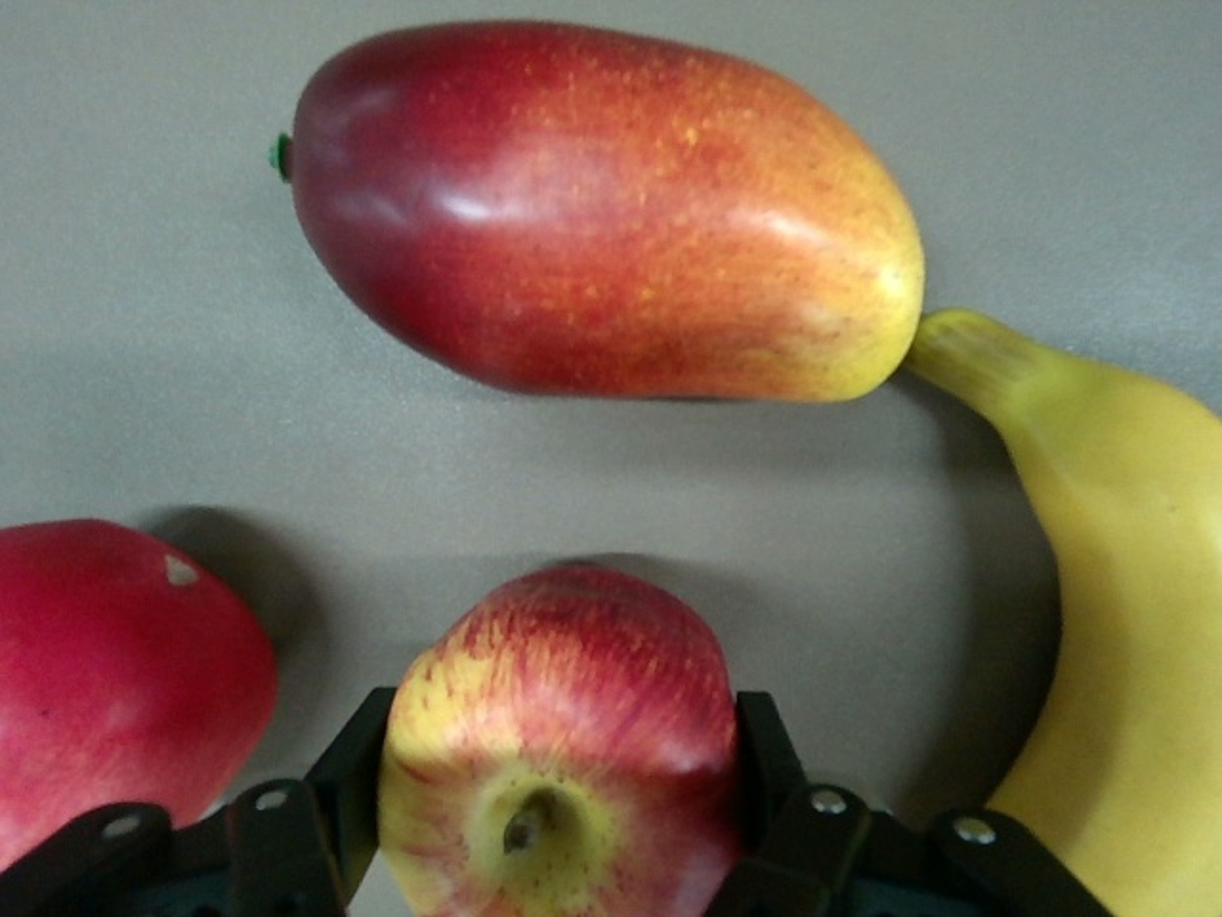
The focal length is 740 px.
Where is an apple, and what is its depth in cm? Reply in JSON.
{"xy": [560, 753], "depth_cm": 12.2}
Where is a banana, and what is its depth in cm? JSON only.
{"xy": [1125, 631], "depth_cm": 14.6}
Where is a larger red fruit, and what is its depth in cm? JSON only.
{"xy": [104, 686], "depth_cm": 13.1}
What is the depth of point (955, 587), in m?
0.176
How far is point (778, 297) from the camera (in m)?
0.123
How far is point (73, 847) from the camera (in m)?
0.099
